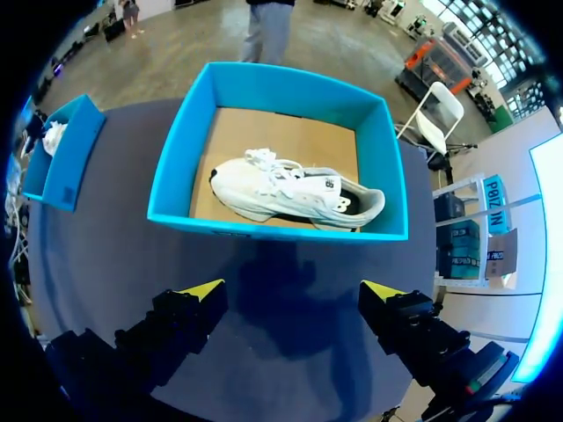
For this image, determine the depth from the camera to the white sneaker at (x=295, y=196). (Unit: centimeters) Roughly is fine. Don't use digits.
twenty-six centimetres

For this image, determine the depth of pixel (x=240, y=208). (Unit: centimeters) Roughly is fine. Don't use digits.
thirty centimetres

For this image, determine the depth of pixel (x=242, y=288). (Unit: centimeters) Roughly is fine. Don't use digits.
thirty-two centimetres

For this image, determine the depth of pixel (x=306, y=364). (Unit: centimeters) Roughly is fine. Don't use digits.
thirty-one centimetres

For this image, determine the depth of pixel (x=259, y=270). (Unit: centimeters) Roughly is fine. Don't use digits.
thirty-three centimetres

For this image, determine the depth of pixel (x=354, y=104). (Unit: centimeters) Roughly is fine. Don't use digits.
thirty-four centimetres

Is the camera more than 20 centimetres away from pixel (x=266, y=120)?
yes

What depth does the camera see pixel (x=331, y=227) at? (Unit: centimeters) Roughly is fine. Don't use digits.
thirty-two centimetres

